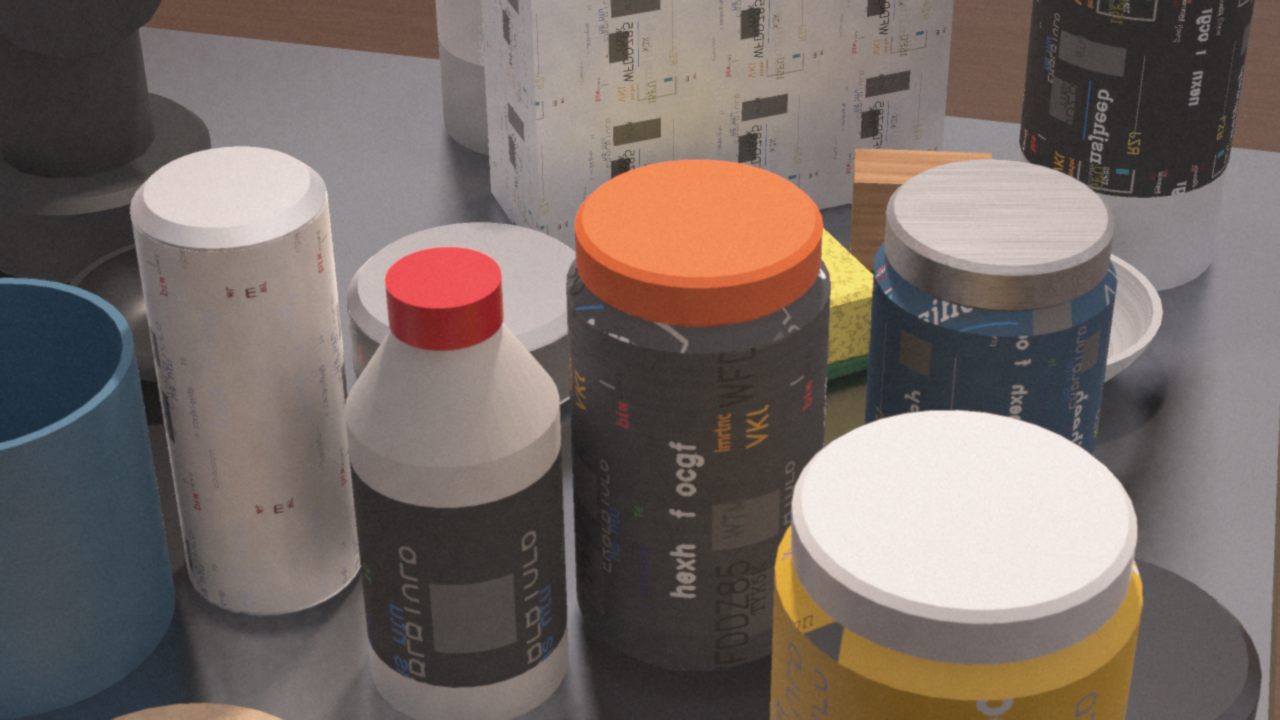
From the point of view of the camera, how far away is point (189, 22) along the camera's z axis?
8.856ft

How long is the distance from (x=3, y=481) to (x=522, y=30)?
0.278 meters

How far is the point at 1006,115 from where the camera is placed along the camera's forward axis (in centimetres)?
247.3

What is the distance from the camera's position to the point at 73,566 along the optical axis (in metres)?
0.596

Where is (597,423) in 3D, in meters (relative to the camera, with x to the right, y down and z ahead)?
(-0.011, 0.017, 0.587)

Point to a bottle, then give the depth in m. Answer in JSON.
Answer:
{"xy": [458, 499], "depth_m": 0.564}

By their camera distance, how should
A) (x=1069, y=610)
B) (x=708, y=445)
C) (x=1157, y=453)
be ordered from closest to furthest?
(x=1069, y=610) → (x=708, y=445) → (x=1157, y=453)

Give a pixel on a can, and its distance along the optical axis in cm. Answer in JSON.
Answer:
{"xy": [250, 375], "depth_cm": 59.6}

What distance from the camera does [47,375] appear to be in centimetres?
65.2

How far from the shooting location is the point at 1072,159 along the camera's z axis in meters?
0.774

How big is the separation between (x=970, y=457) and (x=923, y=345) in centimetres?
12.7

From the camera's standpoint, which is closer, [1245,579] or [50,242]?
[1245,579]

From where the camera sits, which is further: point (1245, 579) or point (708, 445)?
point (1245, 579)

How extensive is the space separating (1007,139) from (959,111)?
1.615 metres

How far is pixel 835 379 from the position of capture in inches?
29.53

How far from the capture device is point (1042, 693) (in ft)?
1.483

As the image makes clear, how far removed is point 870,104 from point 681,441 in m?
0.290

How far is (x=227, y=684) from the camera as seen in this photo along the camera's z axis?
625 mm

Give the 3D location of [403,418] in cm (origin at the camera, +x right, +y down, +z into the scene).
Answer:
(-6.1, 1.5, 56.0)
